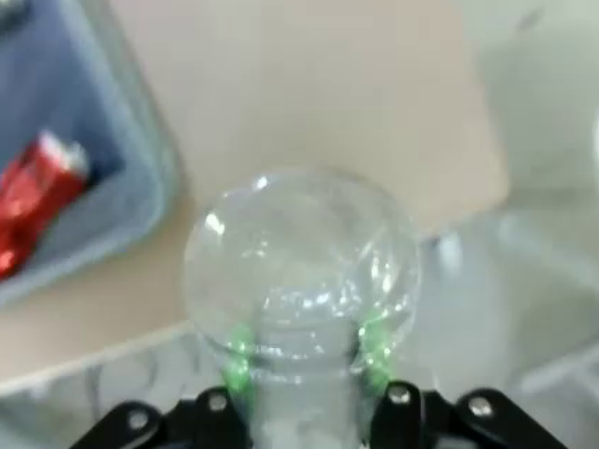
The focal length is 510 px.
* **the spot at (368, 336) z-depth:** 96 millimeters
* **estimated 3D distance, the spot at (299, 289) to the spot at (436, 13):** 385 millimeters
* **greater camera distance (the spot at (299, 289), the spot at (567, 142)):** The spot at (567, 142)
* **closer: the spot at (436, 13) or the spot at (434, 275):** The spot at (436, 13)
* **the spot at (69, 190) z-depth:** 361 millimeters
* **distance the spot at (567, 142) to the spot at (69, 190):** 1489 millimeters
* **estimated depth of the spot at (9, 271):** 358 millimeters
